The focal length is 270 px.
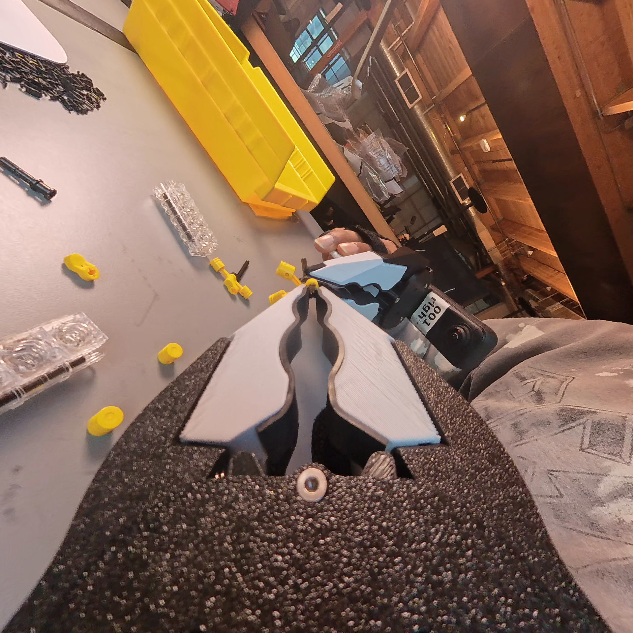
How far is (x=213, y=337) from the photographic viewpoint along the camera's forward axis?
198 millimetres

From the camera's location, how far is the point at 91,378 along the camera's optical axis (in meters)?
0.124

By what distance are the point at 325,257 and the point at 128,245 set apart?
200 mm

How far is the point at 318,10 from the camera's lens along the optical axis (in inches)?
159.71

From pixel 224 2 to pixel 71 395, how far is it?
67.0 centimetres

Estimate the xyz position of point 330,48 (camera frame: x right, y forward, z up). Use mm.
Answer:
(231, 4284, 4321)

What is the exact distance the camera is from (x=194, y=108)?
343mm

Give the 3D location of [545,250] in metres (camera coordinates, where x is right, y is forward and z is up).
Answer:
(4.297, 4.977, 1.239)

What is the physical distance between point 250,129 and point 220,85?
0.061 meters

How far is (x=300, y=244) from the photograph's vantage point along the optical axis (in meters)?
0.480

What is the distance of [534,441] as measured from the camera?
0.800 feet

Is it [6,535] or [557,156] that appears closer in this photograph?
[6,535]

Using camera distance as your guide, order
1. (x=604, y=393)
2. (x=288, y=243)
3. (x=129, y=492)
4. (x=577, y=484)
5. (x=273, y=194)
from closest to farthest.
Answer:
(x=129, y=492), (x=577, y=484), (x=604, y=393), (x=273, y=194), (x=288, y=243)

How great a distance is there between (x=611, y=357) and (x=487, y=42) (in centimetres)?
425.3

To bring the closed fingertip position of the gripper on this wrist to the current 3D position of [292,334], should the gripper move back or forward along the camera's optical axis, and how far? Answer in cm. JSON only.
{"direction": "back", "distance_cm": 5.2}

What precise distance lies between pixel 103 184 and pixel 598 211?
15.669ft

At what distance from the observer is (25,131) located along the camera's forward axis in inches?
6.42

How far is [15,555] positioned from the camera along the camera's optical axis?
0.084 metres

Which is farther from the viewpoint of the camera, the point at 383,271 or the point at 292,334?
the point at 383,271

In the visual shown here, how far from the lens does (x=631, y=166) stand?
9.760ft

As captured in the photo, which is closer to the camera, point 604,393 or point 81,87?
point 81,87

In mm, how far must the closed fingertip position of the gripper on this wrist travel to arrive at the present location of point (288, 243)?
303

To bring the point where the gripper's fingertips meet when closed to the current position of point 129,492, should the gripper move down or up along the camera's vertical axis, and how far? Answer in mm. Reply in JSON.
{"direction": "down", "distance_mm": 50}

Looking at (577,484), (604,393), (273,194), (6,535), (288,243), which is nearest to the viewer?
(6,535)

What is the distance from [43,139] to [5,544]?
0.717 ft

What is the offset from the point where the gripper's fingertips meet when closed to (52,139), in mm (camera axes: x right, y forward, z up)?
(-175, 23, 103)

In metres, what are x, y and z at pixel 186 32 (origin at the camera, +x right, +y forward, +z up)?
(-0.154, 0.314, 0.336)
